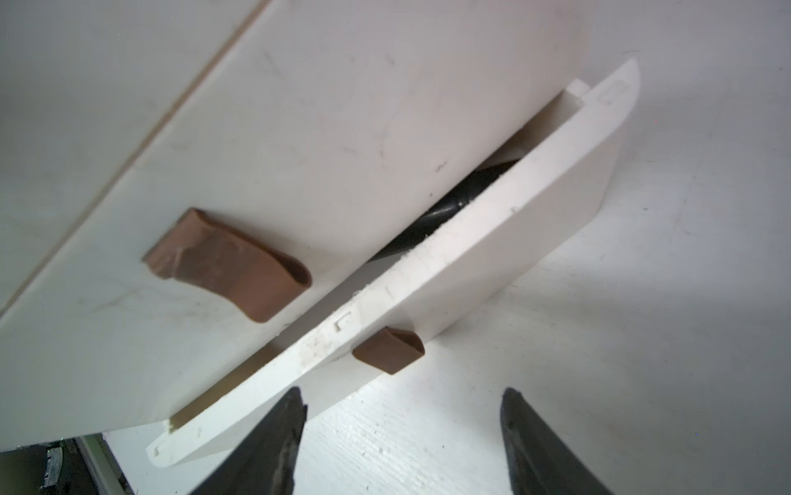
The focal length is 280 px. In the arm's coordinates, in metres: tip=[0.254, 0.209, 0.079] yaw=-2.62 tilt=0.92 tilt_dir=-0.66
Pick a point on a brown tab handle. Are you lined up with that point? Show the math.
Brown tab handle: pixel (204, 253)
Going straight down, the gripper lands at: (457, 387)
Offset right in the picture: about -0.027 m
Offset up in the picture: about 0.037 m
Picture right, in the arm's axes = (cos(yaw), sin(yaw)) = (cos(-2.62), sin(-2.62)) = (-0.867, -0.498)
Picture up, in the arm's axes = (-sin(yaw), cos(yaw)) = (0.498, -0.867)
Move = offset right * picture right + offset up * picture up = -0.027 * (-0.867, -0.498) + 0.037 * (0.498, -0.867) = (0.042, -0.019) m
Goal = tip + move = (0.254, 0.209) + (0.042, -0.019) = (0.296, 0.190) m
Distance to move = sqrt(0.042^2 + (-0.019)^2) = 0.046 m
Lined up (within 0.02 m)? 0.046 >= 0.02, so no
